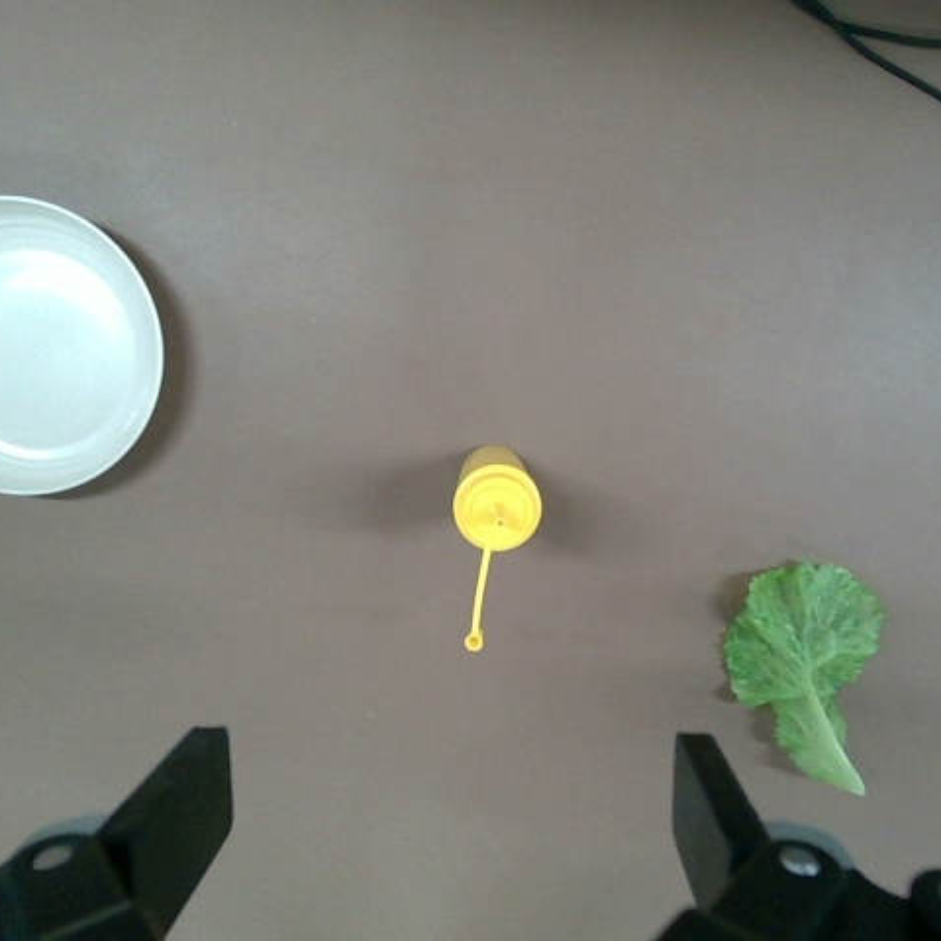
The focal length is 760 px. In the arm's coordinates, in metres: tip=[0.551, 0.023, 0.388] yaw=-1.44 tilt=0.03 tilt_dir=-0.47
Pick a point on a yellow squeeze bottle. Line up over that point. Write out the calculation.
Yellow squeeze bottle: at (496, 508)
Spot straight below the gripper: (477, 544)
Gap right in the image ≈ 0.011 m
Gap up in the image ≈ 0.020 m
Image right, in the arm's axes = (cos(yaw), sin(yaw)) = (cos(-1.44), sin(-1.44)) = (0.130, -0.991)
Image up, in the arm's axes = (-sin(yaw), cos(yaw)) = (0.991, 0.130)
Move = gap right * image right + gap up * image up = 0.011 * (0.130, -0.991) + 0.020 * (0.991, 0.130) = (0.021, -0.008) m
Goal = tip + move = (0.551, 0.023) + (0.021, -0.008) = (0.572, 0.015) m
Length of the move = sqrt(0.021^2 + (-0.008)^2) = 0.022 m
Already lined up (within 0.02 m)? 0.022 >= 0.02, so no
